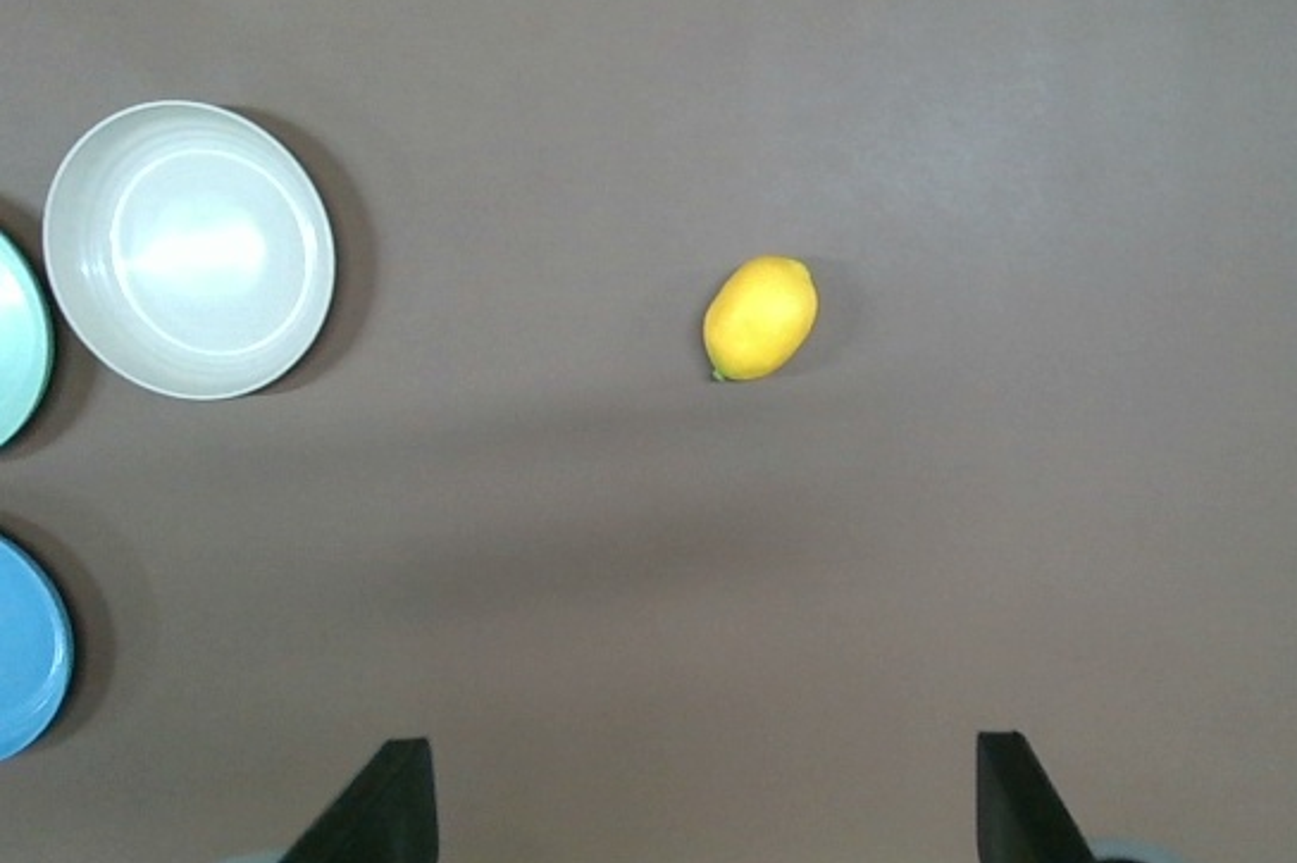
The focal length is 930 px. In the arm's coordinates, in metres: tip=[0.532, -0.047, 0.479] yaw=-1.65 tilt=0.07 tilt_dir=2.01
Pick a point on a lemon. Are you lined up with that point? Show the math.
Lemon: at (759, 318)
Going straight down, the gripper lands at: (788, 392)
Offset right in the picture ≈ -0.015 m
Offset up in the picture ≈ 0.055 m
Picture right, in the arm's axes = (cos(yaw), sin(yaw)) = (cos(-1.65), sin(-1.65)) = (-0.079, -0.997)
Picture up, in the arm's axes = (-sin(yaw), cos(yaw)) = (0.997, -0.079)
Move = offset right · picture right + offset up · picture up = -0.015 · (-0.079, -0.997) + 0.055 · (0.997, -0.079) = (0.056, 0.011) m
Target = tip + move = (0.532, -0.047) + (0.056, 0.011) = (0.588, -0.036) m
Length of the move = √(0.056² + 0.011²) = 0.057 m
Lined up (within 0.02 m)? 0.057 ≥ 0.02, so no
